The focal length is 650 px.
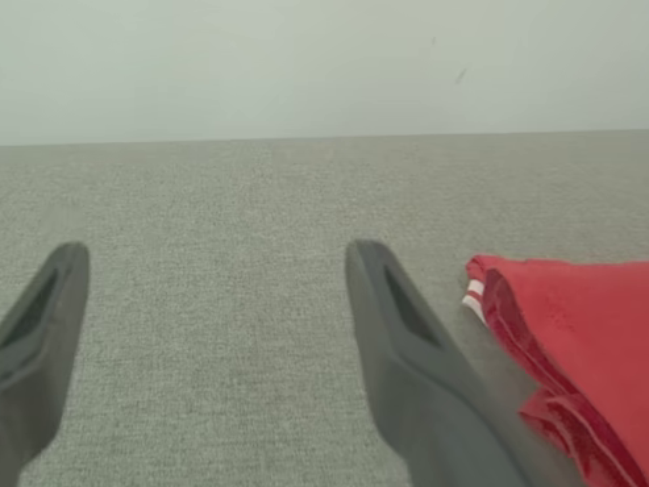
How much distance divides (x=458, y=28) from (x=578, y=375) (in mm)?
487

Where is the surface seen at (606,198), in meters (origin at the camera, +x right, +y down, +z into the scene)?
(0.162, -0.027, 0.405)

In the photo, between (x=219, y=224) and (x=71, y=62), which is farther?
(x=71, y=62)

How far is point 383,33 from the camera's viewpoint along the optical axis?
62.5 centimetres

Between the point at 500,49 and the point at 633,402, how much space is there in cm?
50.8

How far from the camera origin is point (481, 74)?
665 mm

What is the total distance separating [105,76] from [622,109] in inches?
20.80

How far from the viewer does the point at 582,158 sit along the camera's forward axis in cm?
46.1

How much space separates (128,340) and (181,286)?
0.138ft

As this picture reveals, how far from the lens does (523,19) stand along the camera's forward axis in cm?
64.5

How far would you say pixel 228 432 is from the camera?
0.231 m

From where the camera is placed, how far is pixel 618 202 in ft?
1.322

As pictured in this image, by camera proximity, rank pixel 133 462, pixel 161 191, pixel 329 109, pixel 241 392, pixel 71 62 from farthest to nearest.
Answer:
pixel 329 109
pixel 71 62
pixel 161 191
pixel 241 392
pixel 133 462

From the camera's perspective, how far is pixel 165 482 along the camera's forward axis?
21.2 centimetres

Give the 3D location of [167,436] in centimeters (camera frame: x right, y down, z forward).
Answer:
(-5.7, 7.1, 22.7)

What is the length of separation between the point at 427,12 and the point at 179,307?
0.450m

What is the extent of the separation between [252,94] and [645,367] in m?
0.476

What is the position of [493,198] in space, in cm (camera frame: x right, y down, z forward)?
(9.6, -2.7, 39.4)

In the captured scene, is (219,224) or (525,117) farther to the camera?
(525,117)

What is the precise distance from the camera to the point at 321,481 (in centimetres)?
22.0

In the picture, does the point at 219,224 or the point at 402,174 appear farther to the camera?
the point at 402,174

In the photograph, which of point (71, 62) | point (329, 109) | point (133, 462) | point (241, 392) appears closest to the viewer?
point (133, 462)

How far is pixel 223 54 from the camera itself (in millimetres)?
603
